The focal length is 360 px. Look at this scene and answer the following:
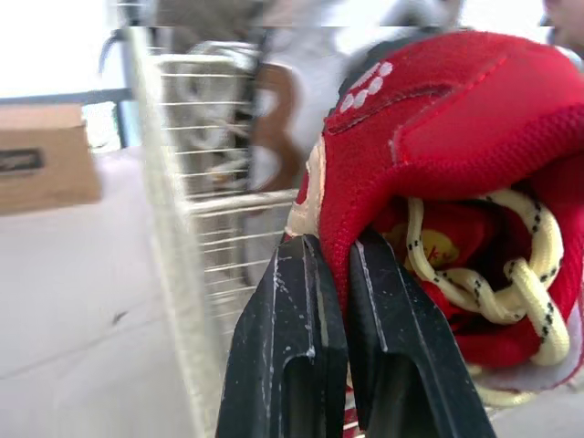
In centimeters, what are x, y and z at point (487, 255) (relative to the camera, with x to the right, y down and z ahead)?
(4.2, 0.8, 8.0)

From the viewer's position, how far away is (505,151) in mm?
63

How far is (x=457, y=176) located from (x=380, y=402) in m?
0.042

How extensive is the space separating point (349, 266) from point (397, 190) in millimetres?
18

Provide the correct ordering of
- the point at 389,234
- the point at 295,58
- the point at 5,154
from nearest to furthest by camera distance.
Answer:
1. the point at 389,234
2. the point at 295,58
3. the point at 5,154

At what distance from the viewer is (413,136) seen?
0.070 m

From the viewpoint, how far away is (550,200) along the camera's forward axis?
69mm

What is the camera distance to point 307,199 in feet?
0.315

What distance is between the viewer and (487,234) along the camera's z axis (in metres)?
0.076

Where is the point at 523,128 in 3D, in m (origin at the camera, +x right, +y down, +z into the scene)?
(0.039, -0.016, 0.062)

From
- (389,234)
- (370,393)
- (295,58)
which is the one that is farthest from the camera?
(295,58)

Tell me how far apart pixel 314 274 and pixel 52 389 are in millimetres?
212

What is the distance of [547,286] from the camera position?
0.069 m

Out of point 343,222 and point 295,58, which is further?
point 295,58

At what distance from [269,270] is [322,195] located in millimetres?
26

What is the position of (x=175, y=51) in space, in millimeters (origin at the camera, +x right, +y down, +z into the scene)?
(-62, -88, 186)

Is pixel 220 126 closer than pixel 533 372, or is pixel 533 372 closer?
pixel 533 372

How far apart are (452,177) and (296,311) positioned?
0.121 ft

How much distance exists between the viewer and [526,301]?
0.068 m

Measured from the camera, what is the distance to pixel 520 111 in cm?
6.4

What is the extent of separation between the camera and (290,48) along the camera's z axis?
0.136 meters

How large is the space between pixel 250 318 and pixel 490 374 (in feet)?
0.180

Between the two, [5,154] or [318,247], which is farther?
[5,154]
